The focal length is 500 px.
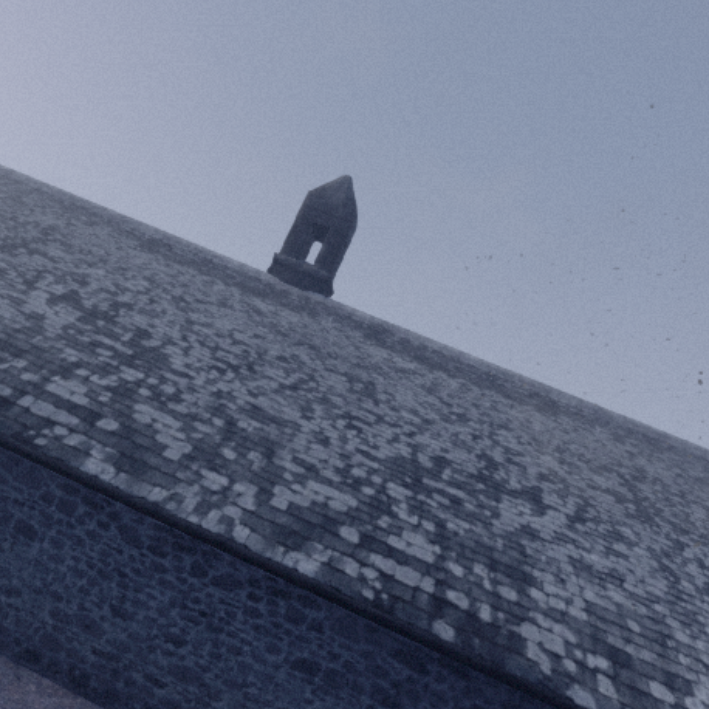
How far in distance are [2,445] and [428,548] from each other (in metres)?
6.95

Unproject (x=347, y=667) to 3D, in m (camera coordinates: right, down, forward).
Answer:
(-0.11, 4.51, 6.71)

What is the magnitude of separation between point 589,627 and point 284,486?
17.5 ft

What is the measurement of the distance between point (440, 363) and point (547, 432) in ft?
10.9

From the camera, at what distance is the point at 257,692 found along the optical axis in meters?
6.58

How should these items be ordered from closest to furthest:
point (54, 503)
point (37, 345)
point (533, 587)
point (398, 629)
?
point (398, 629), point (54, 503), point (533, 587), point (37, 345)

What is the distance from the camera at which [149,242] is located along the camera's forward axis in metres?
14.9

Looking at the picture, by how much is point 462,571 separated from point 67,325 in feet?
29.6

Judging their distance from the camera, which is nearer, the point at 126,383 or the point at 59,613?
the point at 59,613

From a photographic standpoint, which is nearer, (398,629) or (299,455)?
(398,629)

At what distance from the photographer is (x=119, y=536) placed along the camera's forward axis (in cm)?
707

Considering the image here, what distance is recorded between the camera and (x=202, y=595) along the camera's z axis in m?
6.89

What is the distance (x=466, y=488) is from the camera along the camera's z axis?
968cm

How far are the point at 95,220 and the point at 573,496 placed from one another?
15.0 meters

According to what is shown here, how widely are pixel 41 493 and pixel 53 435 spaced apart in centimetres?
91

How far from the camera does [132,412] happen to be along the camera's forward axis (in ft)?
27.9

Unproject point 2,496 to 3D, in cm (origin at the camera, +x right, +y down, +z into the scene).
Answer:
(-549, 221, 716)

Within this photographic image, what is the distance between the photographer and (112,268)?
12.8 metres

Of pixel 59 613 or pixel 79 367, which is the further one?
pixel 79 367

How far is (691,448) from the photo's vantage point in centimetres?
1399

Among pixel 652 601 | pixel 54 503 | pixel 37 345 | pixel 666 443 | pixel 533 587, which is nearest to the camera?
pixel 54 503

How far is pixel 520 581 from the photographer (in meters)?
8.06

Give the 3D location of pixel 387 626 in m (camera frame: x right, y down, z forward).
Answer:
(0.46, 3.85, 6.71)
